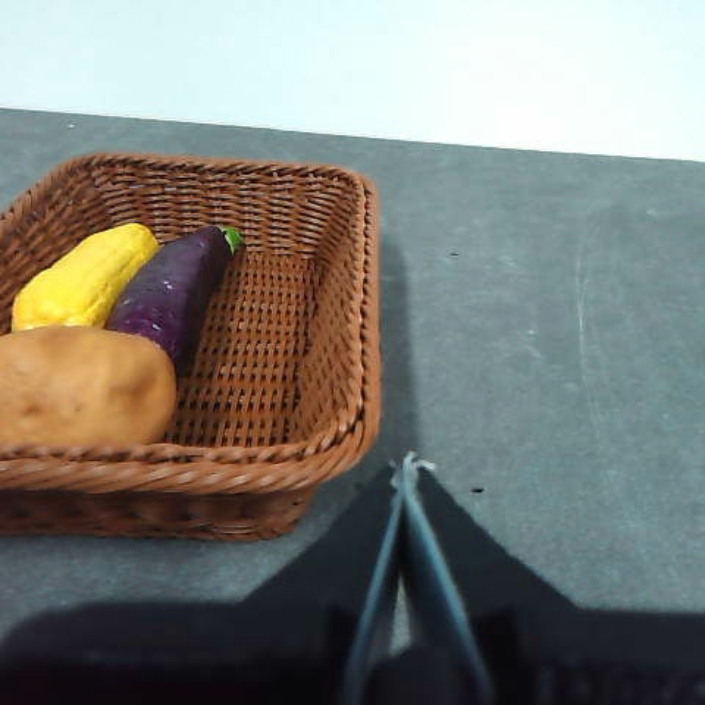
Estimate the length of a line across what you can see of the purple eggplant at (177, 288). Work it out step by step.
Physical size ≈ 3.5 cm
Edges: (141, 268), (206, 305)
Apparent size = √((206 - 141)² + (305 - 268)²) = 75 px
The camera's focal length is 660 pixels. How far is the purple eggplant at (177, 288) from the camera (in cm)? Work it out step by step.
Depth = focal length · physical size / apparent size = 660 · 3.5 / 75 = 30.8 cm
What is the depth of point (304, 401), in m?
0.307
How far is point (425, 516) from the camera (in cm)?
10.3
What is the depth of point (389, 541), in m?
0.098
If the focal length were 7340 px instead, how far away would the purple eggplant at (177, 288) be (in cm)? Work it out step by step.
Depth = focal length · physical size / apparent size = 7340 · 3.5 / 75 = 342.5 cm
